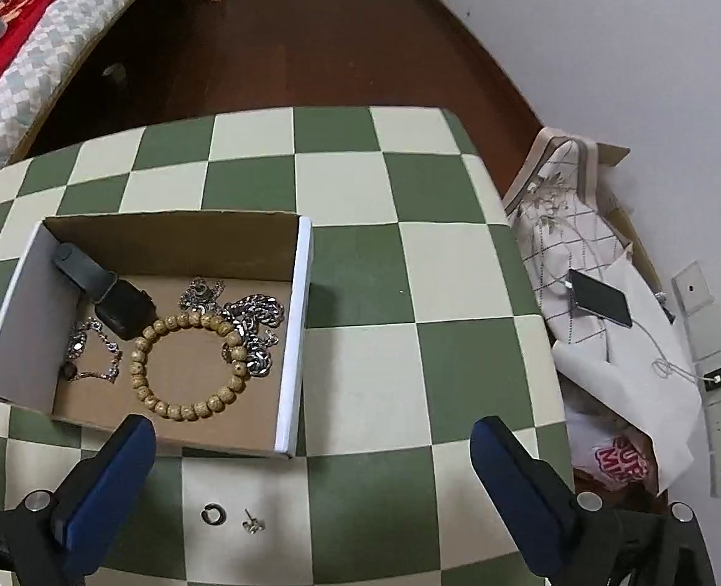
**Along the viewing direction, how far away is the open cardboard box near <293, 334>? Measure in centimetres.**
about 16.1 centimetres

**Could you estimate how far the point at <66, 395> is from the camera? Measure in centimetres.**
about 19.3 centimetres

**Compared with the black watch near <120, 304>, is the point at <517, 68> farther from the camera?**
yes

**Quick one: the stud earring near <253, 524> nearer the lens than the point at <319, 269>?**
yes

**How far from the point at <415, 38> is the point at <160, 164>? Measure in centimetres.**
about 140.0 centimetres

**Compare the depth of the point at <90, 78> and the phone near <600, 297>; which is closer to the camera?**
the phone near <600, 297>

